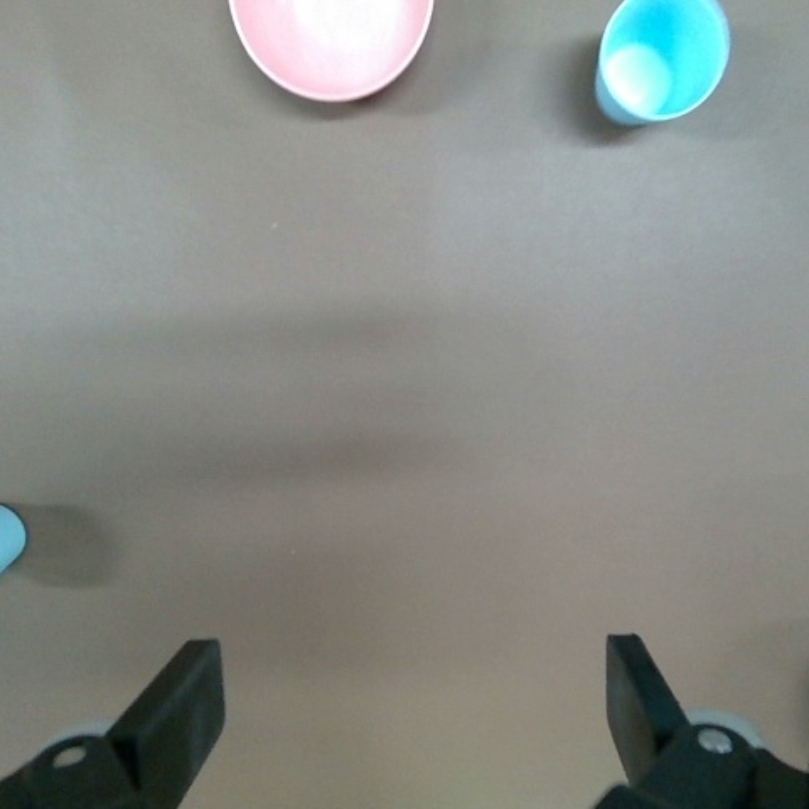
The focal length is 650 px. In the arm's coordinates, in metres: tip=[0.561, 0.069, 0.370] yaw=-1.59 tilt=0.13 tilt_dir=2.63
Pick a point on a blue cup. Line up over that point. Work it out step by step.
Blue cup: at (664, 49)
Where the gripper would land: (471, 373)
Offset right in the picture ≈ 0.138 m
Offset up in the picture ≈ 0.233 m
Picture right, in the arm's axes = (cos(yaw), sin(yaw)) = (cos(-1.59), sin(-1.59)) = (-0.019, -1.000)
Picture up, in the arm's axes = (-sin(yaw), cos(yaw)) = (1.000, -0.019)
Move = offset right × picture right + offset up × picture up = 0.138 × (-0.019, -1.000) + 0.233 × (1.000, -0.019) = (0.230, -0.142) m
Target = tip + move = (0.561, 0.069) + (0.230, -0.142) = (0.791, -0.073) m
Distance to move = √(0.230² + (-0.142)²) = 0.270 m
Lined up before the move (within 0.02 m)? 0.270 ≥ 0.02, so no
